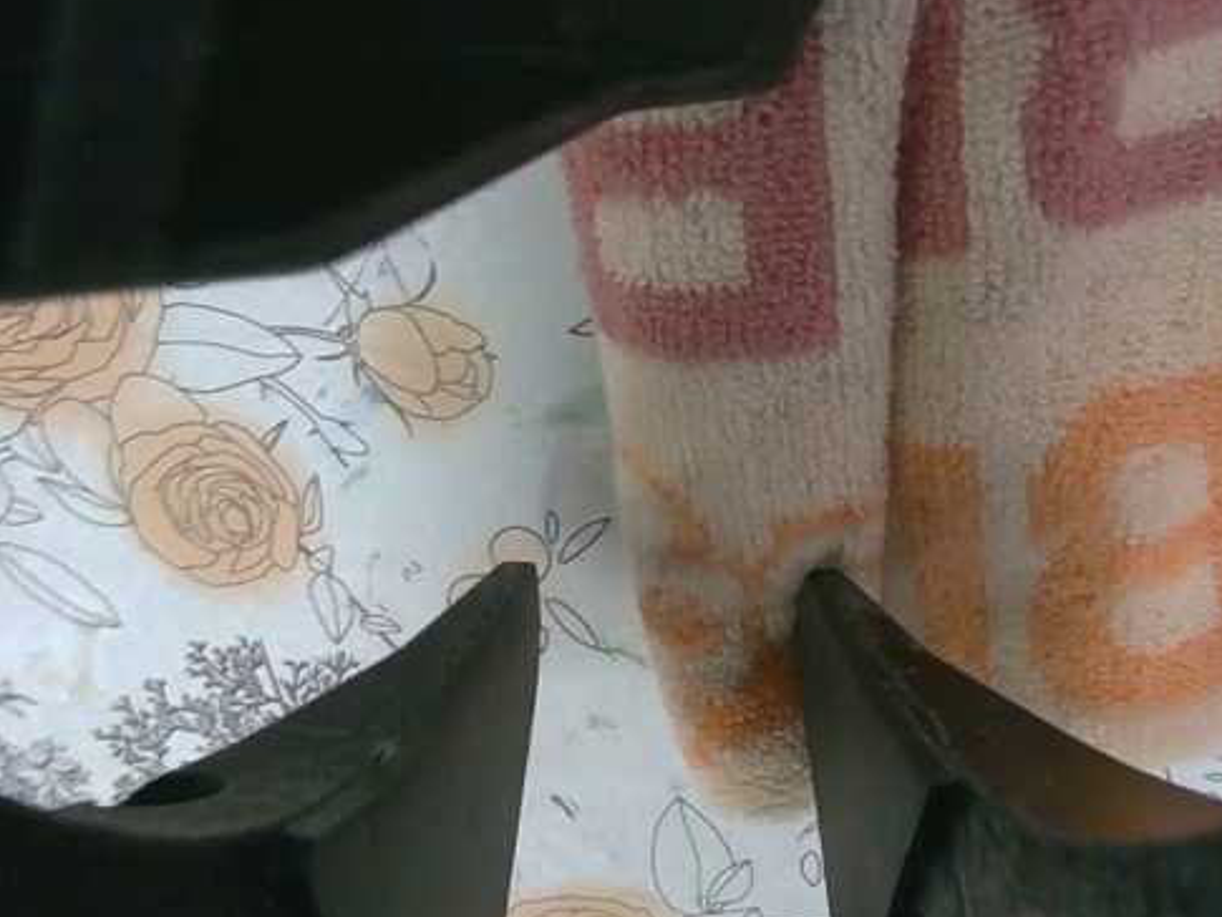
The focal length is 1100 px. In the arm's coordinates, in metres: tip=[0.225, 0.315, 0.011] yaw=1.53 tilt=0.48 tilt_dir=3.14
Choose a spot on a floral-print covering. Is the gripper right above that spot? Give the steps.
Floral-print covering: at (6, 537)
Spot straight below the gripper: (666, 583)
Gap right in the picture ~ -0.098 m
Gap up in the picture ~ 0.001 m
Picture right, in the arm's axes = (cos(yaw), sin(yaw)) = (cos(1.53), sin(1.53)) = (0.041, 0.999)
Picture up, in the arm's axes = (-sin(yaw), cos(yaw)) = (-0.999, 0.041)
Move = gap right * picture right + gap up * picture up = -0.098 * (0.041, 0.999) + 0.001 * (-0.999, 0.041) = (-0.005, -0.098) m
New position = tip + move = (0.225, 0.315) + (-0.005, -0.098) = (0.220, 0.217) m
Distance to move = sqrt((-0.005)**2 + (-0.098)**2) = 0.098 m
Lined up (within 0.02 m)? 0.098 >= 0.02, so no
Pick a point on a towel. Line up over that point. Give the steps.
Towel: at (1162, 323)
Spot straight below the gripper: (666, 583)
Gap right in the picture ~ 0.057 m
Gap up in the picture ~ 0.039 m
Picture right, in the arm's axes = (cos(yaw), sin(yaw)) = (cos(1.53), sin(1.53)) = (0.041, 0.999)
Picture up, in the arm's axes = (-sin(yaw), cos(yaw)) = (-0.999, 0.041)
Move = gap right * picture right + gap up * picture up = 0.057 * (0.041, 0.999) + 0.039 * (-0.999, 0.041) = (-0.037, 0.059) m
New position = tip + move = (0.225, 0.315) + (-0.037, 0.059) = (0.188, 0.374) m
Distance to move = sqrt((-0.037)**2 + 0.059**2) = 0.070 m
Lined up before moving (within 0.02 m)? 0.070 >= 0.02, so no
